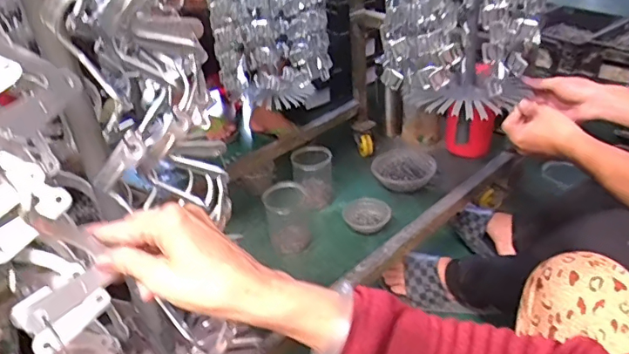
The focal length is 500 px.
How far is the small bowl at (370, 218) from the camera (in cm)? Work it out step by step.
Endpoints: (342, 214), (391, 214)
Actual size ~ 12.2 cm
Apparent size = 391 - 342 = 49 px
Depth = focal length * actual size / apparent size = 500 * 12.2 / 49 = 124.5 cm
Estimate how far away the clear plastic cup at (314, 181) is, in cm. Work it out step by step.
Endpoints: (311, 145), (314, 208)
Actual size ~ 16.3 cm
Apparent size = sqrt((314 - 311)**2 + (208 - 145)**2) = 63 px
Depth = focal length * actual size / apparent size = 500 * 16.3 / 63 = 129.4 cm
